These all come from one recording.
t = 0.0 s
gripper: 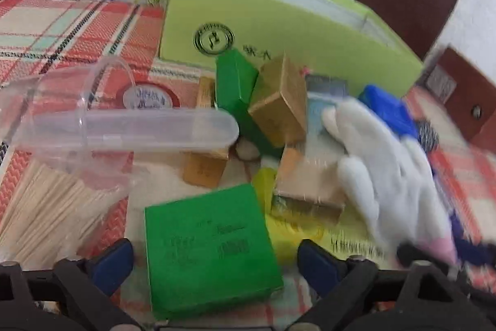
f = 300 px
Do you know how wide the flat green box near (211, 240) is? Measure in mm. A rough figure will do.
59 mm
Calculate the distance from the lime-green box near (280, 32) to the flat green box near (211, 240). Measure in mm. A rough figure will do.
198 mm
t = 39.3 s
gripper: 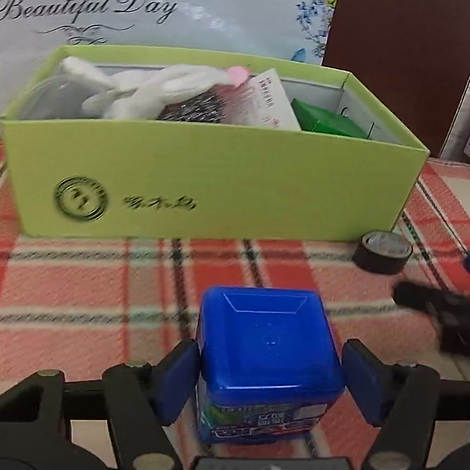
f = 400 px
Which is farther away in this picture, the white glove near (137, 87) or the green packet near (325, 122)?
the green packet
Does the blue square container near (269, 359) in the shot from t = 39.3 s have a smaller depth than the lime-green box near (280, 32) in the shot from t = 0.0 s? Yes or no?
yes
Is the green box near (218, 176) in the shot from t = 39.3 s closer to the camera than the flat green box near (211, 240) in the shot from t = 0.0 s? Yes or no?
no
